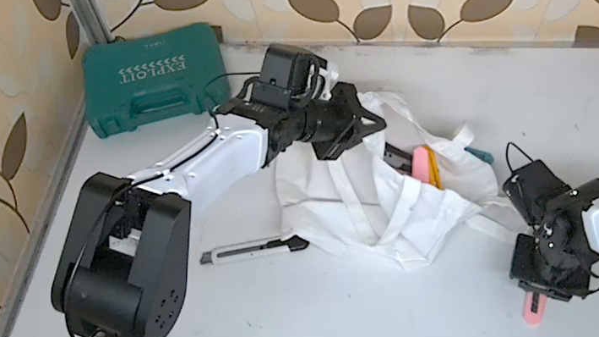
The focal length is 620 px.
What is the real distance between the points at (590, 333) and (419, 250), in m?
0.270
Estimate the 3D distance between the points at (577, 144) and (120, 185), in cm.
82.3
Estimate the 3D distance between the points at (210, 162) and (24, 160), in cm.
57.0
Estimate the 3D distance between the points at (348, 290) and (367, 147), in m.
0.220
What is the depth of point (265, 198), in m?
1.009
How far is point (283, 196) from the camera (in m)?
1.003
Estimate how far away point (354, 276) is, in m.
0.926
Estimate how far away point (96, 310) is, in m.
0.514
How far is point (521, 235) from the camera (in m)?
0.859
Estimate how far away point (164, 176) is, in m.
0.548
